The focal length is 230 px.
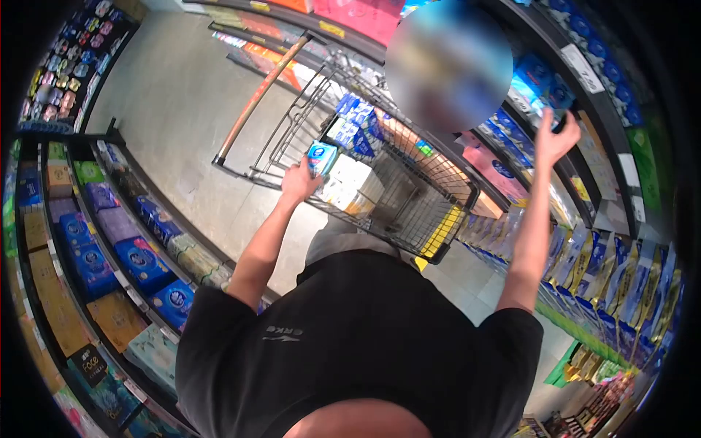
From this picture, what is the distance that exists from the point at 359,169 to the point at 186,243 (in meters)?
1.28

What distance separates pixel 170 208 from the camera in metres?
1.36

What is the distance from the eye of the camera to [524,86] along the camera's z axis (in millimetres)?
305

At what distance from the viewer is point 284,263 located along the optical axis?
55.02 inches

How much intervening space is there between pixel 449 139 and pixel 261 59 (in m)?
1.08

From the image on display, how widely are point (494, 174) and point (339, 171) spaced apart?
0.65 meters

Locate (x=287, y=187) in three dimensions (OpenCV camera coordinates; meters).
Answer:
(-0.143, -0.071, 0.509)

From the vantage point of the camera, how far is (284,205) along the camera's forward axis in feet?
1.56

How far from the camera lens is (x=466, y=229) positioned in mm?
1294

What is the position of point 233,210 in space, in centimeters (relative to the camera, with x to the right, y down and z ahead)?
(-79.7, -5.3, 140.6)

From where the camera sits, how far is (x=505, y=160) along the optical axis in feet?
1.90

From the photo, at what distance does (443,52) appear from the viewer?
13.77 inches

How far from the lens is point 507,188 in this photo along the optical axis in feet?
2.58

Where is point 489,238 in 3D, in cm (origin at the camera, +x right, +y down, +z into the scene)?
(70.1, 10.2, 96.1)

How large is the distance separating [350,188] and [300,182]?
0.20 metres

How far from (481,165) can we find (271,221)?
2.768ft

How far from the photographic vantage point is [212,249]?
136.7 cm
